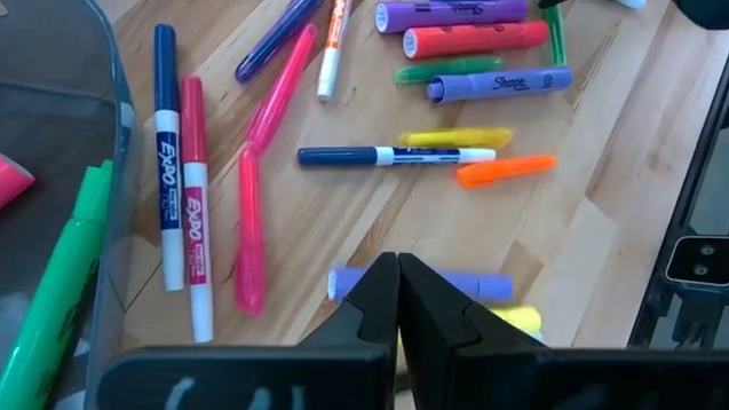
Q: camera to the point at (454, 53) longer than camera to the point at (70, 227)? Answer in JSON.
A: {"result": true}
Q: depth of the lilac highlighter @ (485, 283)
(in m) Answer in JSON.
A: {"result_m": 0.240}
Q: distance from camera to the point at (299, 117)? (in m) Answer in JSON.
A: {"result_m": 0.218}
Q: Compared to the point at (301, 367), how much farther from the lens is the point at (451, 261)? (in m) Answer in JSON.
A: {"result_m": 0.207}
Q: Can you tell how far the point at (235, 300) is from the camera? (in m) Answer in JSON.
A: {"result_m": 0.194}
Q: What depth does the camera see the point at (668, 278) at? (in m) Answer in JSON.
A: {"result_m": 0.289}
